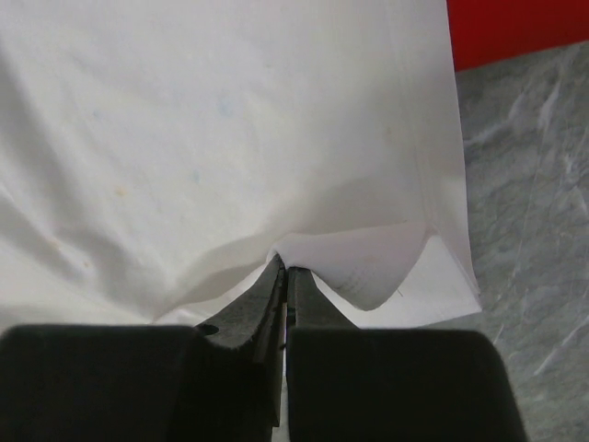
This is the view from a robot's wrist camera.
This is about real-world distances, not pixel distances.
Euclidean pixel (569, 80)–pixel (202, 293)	8.5 inches
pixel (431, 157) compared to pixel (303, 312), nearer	Pixel (303, 312)
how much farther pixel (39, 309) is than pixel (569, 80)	1.9 inches
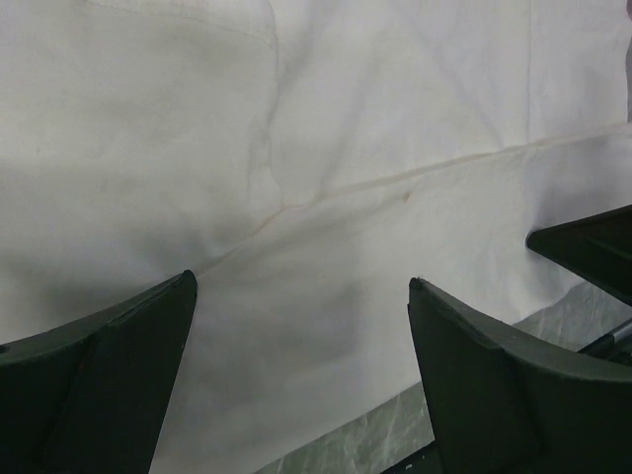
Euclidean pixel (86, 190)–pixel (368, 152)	5.1 inches
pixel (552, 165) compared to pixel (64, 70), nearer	Pixel (64, 70)
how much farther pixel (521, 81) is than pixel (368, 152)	3.1 inches
